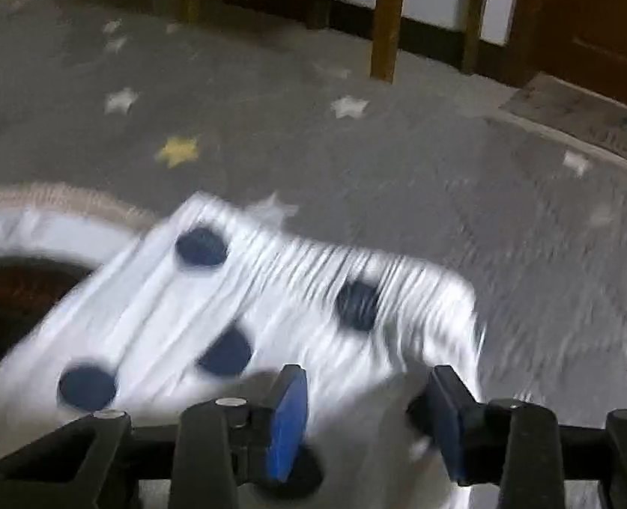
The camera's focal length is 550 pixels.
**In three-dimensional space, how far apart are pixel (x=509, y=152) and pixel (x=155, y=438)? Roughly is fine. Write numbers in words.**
Twenty-five centimetres

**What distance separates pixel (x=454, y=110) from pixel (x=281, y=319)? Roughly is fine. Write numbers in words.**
Twenty-one centimetres

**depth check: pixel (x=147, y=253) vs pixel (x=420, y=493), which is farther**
Pixel (x=147, y=253)

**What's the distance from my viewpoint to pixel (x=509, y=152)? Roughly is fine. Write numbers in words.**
Twenty-nine centimetres

